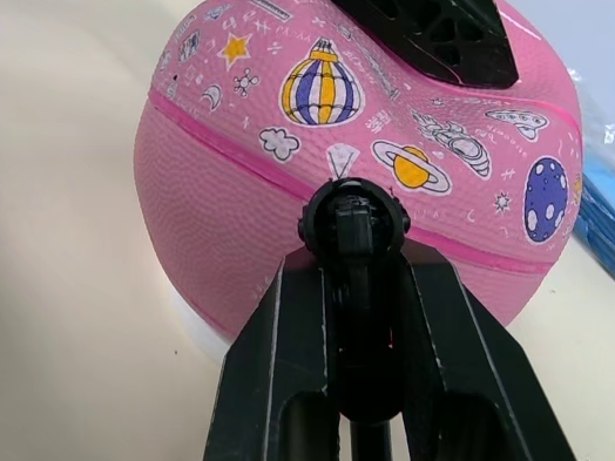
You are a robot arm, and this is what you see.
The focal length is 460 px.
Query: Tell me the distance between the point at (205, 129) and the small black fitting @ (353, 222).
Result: Somewhere around 5.9 centimetres.
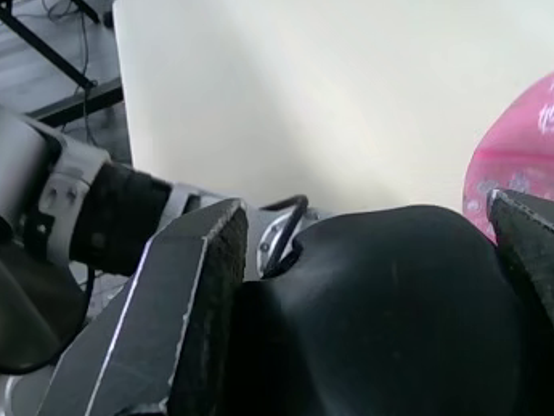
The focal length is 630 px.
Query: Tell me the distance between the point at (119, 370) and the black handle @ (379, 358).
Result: Somewhere around 2.9 centimetres.
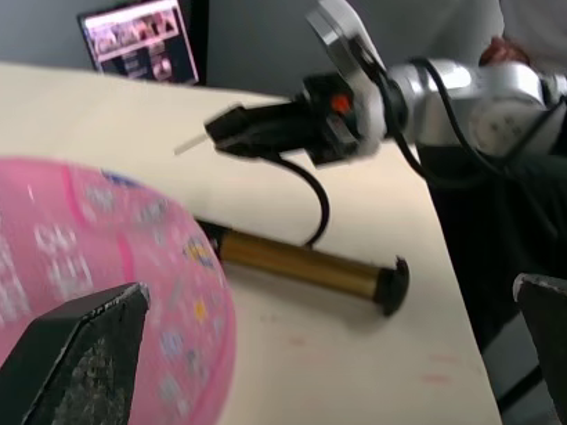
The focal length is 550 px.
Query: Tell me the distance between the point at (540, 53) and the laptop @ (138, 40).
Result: Somewhere around 77.0 centimetres.
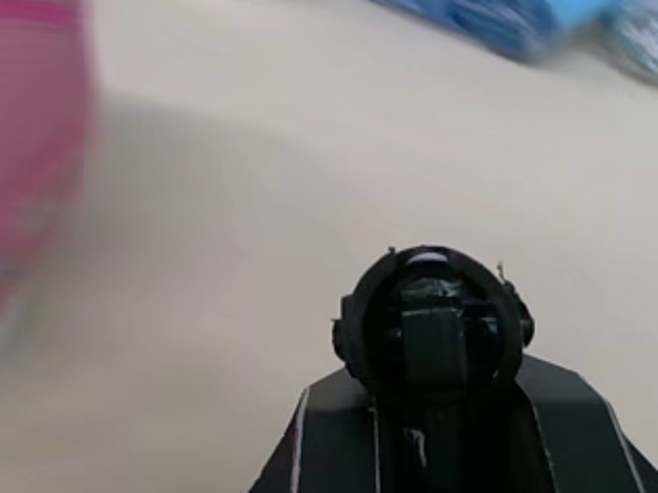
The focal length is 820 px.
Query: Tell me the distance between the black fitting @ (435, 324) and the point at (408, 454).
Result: Somewhere around 1.3 centimetres.
